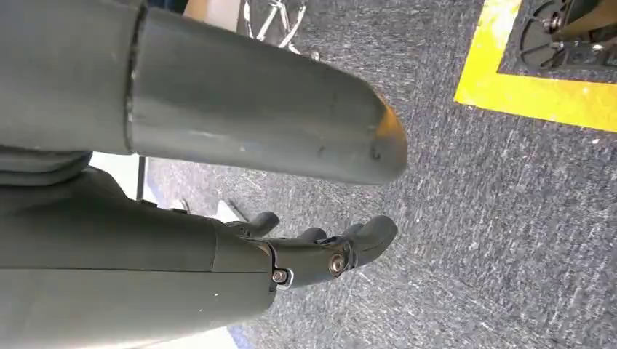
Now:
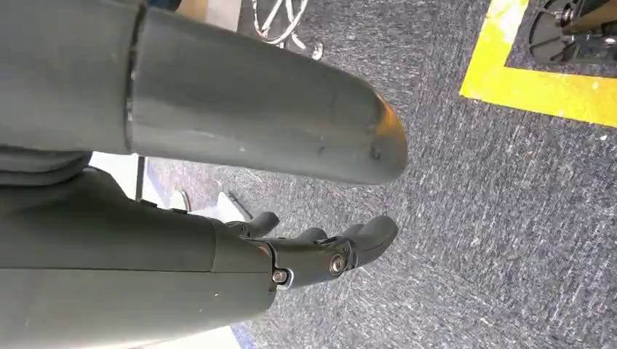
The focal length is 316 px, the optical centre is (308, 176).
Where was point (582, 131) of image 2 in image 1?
[574, 135]
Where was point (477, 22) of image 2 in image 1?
[469, 30]
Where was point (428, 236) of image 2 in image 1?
[427, 241]
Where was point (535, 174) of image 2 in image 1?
[530, 178]
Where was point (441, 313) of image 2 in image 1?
[441, 318]
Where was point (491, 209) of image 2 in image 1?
[488, 213]
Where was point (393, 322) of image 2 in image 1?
[394, 328]
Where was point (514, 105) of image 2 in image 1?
[507, 110]
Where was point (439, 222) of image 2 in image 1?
[437, 227]
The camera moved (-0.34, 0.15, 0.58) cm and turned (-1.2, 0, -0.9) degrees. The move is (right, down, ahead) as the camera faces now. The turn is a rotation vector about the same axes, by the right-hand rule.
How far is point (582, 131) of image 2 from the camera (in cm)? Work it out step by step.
In image 1: (574, 135)
Lens distortion: small
With the camera's turn undone = (574, 135) rotated by (1.2, 0, 0.9) degrees = (575, 132)
Disparity in x = 575 − 582 = -7 px, too small to triangulate
Depth by eye ≈ 42.0 cm
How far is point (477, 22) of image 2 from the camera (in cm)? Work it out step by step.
In image 1: (469, 30)
Lens distortion: small
With the camera's turn undone = (469, 30) rotated by (1.2, 0, 0.9) degrees = (473, 24)
Disparity in x = 473 − 477 = -4 px, too small to triangulate
Depth by eye ≈ 51.8 cm
